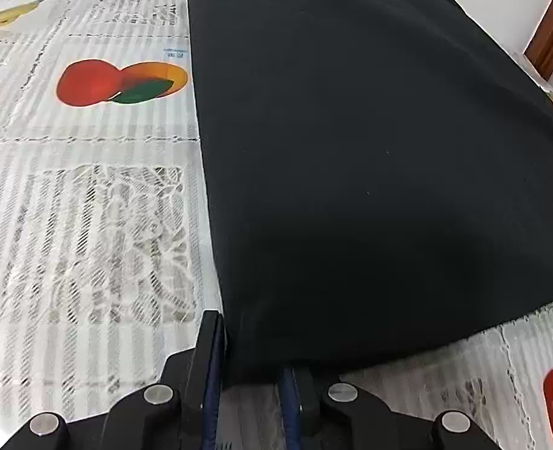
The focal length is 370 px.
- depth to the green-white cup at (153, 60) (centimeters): no green-white cup visible
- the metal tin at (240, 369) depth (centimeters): not in this picture
